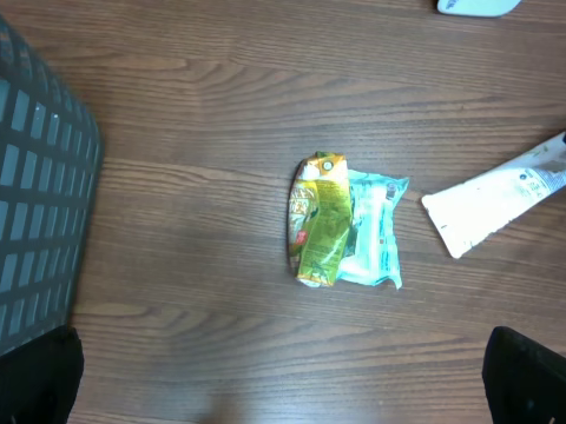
### What's the range from the camera to pixel (183, 363) (m)? Just the number.
0.424

### What's the range from the camera to pixel (501, 167) (m)? Just the number.
0.448

### What's the range from the camera to pixel (285, 220) (m)? Just the number.
0.437

### What's the range from the camera to pixel (178, 260) (m)? Just the number.
0.429

### What's the range from the camera to pixel (76, 108) (m)? Just the number.
0.328

### What's the range from the camera to pixel (554, 362) (m)? Just the number.
0.072

### Tell me the distance from the viewpoint to pixel (106, 181). [m] Just the number.
0.429

### Between pixel (501, 167) and pixel (76, 108), how far is it (m)? Just the number.
0.452

